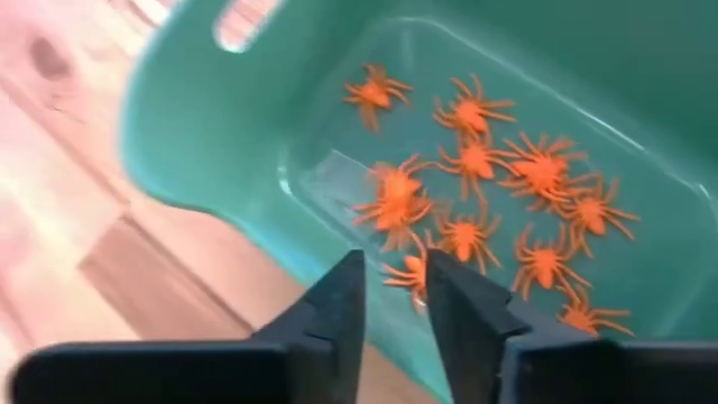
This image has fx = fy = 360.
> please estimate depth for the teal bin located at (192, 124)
Looks like 117 mm.
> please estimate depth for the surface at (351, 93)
Looks like 169 mm.
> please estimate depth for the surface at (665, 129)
Looks like 143 mm.
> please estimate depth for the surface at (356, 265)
Looks like 92 mm.
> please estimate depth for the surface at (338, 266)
Looks like 91 mm.
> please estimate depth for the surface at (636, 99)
Looks like 143 mm.
